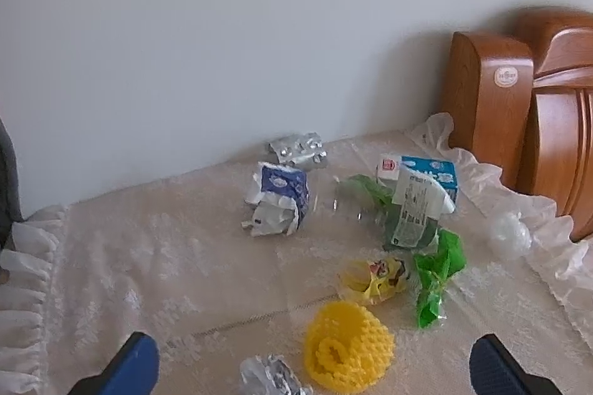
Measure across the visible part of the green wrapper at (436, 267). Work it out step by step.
Real span ≈ 9.0 cm
Opposite edges: (417, 314), (451, 232)
Span in pixels = √((451 − 417)² + (314 − 232)²) = 89 px
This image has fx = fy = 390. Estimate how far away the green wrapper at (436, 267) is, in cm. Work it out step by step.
Distance from the camera = focal length × real span / span in pixels = 390 × 9.0 / 89 = 39.4 cm
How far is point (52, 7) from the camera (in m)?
0.349
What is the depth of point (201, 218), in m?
0.492
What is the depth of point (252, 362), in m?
0.284
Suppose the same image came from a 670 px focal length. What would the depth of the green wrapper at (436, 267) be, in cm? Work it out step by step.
Distance from the camera = focal length × real span / span in pixels = 670 × 9.0 / 89 = 67.8 cm
